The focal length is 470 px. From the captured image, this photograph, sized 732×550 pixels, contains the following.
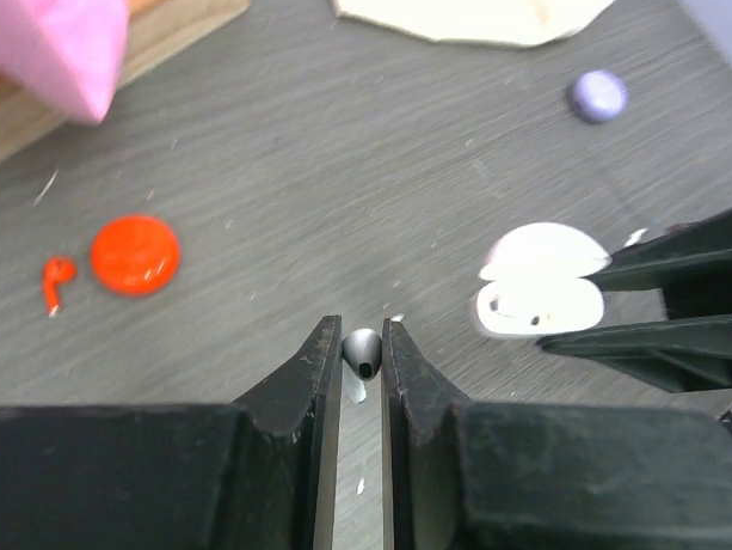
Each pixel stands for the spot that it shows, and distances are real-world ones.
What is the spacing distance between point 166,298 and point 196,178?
8.6 centimetres

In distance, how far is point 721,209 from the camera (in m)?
0.442

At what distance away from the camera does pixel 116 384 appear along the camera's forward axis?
0.870ft

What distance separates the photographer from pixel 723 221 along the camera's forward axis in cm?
17.4

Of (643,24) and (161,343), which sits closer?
(161,343)

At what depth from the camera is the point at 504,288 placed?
6.83 inches

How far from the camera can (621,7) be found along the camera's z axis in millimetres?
507

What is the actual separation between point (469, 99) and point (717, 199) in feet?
0.862

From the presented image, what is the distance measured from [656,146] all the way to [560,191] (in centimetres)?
13.6

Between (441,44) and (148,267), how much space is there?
316 millimetres

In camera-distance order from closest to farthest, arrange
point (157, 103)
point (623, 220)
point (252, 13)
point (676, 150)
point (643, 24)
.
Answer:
point (157, 103) < point (252, 13) < point (623, 220) < point (676, 150) < point (643, 24)

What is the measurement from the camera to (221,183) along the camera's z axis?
321 millimetres

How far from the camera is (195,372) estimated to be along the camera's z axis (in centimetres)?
27.8

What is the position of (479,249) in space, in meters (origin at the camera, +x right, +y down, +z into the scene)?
(0.087, -0.020, 0.358)

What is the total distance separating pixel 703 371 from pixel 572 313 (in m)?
0.068

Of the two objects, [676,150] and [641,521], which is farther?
[676,150]

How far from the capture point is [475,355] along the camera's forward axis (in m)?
0.328

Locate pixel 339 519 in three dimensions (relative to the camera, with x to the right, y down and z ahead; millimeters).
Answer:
(-15, 143, 272)

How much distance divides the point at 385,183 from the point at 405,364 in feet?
0.878

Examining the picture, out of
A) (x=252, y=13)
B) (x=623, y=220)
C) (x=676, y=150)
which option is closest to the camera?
(x=252, y=13)

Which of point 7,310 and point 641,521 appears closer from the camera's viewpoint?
point 641,521

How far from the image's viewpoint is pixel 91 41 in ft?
0.827

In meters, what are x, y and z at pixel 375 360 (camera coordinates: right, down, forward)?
(0.003, 0.025, 0.140)
